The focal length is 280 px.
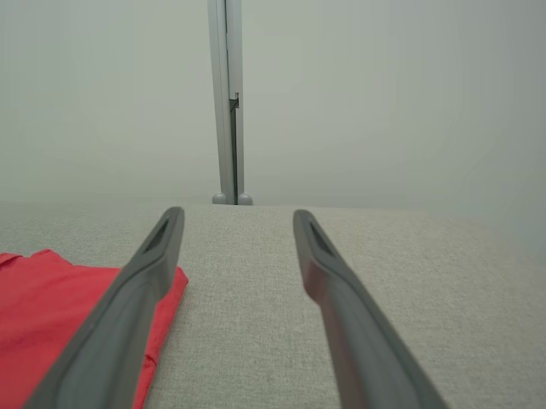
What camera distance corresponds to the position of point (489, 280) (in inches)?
12.38

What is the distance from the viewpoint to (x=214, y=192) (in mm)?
735

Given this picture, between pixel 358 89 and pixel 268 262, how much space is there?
468 mm

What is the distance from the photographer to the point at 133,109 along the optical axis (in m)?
0.634

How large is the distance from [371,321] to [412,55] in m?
0.658

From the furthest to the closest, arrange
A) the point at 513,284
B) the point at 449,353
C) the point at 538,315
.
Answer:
the point at 513,284 → the point at 538,315 → the point at 449,353

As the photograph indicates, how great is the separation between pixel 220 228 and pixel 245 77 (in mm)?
386

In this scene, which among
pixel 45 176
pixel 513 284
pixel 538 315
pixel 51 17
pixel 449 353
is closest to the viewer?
pixel 449 353

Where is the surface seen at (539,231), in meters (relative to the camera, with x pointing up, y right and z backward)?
(-0.069, 0.677, -0.756)

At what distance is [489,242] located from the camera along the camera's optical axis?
38.7cm

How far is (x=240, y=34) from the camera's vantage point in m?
0.563

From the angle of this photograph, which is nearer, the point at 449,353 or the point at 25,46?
the point at 449,353

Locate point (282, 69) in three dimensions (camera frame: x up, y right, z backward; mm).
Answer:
(290, 20, -594)

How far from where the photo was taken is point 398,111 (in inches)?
24.77

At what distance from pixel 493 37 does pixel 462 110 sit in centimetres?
14.2

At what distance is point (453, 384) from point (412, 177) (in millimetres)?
563

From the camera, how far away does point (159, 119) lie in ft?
2.113

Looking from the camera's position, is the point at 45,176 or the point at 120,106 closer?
the point at 120,106

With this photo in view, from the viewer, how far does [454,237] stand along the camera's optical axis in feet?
1.285

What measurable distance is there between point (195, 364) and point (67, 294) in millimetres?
128

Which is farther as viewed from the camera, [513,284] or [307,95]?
[307,95]

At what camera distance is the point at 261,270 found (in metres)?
0.301

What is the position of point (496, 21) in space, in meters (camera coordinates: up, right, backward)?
(0.349, 0.424, -0.547)
